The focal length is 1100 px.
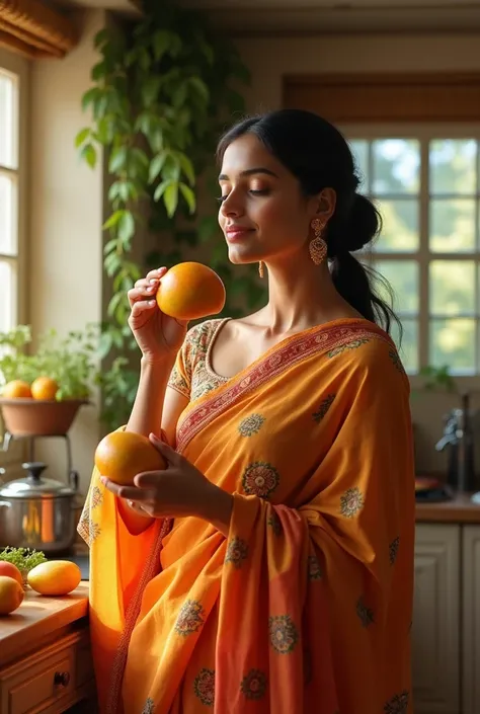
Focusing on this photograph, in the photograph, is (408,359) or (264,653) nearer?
(264,653)

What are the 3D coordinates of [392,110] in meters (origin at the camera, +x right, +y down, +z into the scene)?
(0.56, -0.90, 4.04)

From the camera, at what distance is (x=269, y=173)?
1.78 metres

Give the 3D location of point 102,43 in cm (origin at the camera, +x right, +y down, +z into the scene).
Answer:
(-43, -97, 341)

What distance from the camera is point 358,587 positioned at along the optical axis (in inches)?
66.9

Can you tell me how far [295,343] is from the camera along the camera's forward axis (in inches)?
72.3

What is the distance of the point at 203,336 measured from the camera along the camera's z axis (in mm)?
1979

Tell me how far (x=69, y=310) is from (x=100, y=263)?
181mm

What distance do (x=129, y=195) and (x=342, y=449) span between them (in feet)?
6.09

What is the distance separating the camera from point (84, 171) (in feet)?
11.3

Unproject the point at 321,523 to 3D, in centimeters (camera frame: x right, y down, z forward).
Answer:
(12, 25, 169)

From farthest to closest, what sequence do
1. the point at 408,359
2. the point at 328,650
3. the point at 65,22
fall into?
the point at 408,359 → the point at 65,22 → the point at 328,650

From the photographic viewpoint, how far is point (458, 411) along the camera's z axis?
3924mm

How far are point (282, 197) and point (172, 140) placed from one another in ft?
5.63

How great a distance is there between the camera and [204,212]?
402 centimetres

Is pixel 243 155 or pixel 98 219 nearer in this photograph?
pixel 243 155

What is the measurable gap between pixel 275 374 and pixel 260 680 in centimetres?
49

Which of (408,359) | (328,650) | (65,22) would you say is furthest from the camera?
(408,359)

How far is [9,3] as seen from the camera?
2.97 meters

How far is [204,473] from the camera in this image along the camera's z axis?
5.84 ft

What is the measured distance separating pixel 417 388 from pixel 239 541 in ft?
8.38

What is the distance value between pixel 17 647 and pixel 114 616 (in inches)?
7.7

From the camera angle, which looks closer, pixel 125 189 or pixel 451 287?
pixel 125 189
